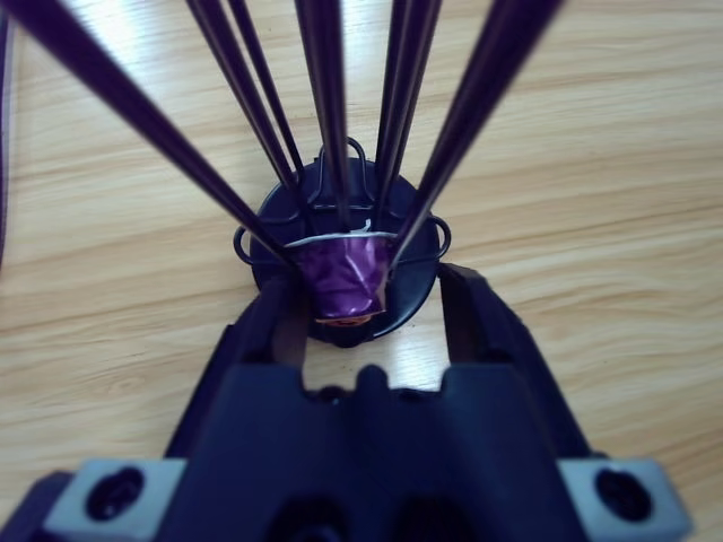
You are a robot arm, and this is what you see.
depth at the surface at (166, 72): 20.8cm
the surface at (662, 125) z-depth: 22.3cm
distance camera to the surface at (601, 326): 20.6cm
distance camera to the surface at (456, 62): 22.1cm
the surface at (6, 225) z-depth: 19.3cm
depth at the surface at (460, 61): 22.1cm
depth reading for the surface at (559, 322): 20.5cm
